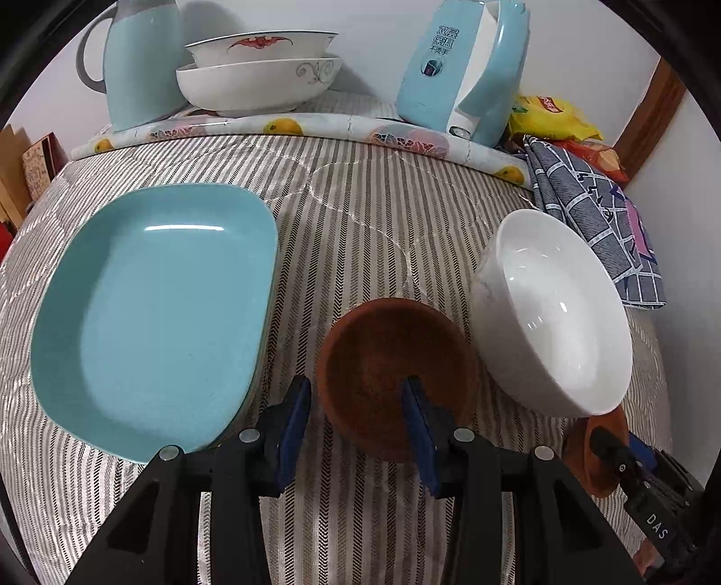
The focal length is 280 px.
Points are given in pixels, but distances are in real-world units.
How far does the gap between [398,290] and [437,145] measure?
176 millimetres

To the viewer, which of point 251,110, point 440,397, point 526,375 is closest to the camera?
point 526,375

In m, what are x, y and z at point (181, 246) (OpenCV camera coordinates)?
(-0.102, -0.039, 0.136)

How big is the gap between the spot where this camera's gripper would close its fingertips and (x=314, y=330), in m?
0.036

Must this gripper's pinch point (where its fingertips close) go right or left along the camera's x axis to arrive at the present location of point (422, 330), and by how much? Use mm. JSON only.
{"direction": "right", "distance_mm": 31}

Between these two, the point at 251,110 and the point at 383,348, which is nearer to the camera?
the point at 383,348

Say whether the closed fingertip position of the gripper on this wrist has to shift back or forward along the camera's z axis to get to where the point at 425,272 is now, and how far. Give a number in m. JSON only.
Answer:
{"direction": "forward", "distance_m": 0.046}

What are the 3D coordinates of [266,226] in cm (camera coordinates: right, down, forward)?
(-4.3, -4.2, 12.3)

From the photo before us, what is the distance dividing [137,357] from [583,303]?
0.273m

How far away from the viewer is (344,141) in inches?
9.31

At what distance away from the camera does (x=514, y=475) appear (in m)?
0.061

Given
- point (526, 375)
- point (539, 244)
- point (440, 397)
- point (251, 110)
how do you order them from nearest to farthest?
point (526, 375) < point (440, 397) < point (539, 244) < point (251, 110)

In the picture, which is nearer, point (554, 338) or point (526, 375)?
point (526, 375)

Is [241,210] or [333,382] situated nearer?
[333,382]

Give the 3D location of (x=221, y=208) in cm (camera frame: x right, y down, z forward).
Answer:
(-7.6, -5.9, 13.5)

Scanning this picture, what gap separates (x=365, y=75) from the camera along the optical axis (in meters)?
0.307

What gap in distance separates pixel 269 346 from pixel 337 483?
75mm

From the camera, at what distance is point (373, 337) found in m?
0.125

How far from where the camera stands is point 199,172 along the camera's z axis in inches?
7.48

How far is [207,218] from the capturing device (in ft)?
0.454

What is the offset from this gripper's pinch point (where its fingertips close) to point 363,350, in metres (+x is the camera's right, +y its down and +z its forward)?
(0.004, -0.018, -0.007)

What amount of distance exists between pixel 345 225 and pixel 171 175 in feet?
0.556

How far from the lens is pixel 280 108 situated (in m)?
0.222

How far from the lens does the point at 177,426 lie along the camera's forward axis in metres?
0.099

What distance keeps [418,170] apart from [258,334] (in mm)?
219

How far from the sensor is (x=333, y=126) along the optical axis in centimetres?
21.9

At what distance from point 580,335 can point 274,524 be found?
21.0cm
